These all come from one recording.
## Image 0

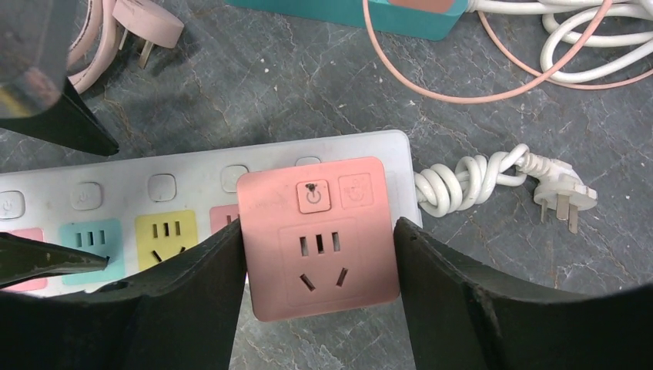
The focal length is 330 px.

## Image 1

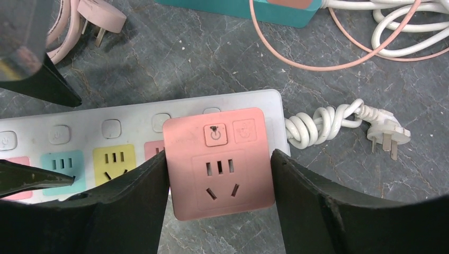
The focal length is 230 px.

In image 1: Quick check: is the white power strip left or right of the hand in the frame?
Left.
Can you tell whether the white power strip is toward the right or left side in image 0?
Left.
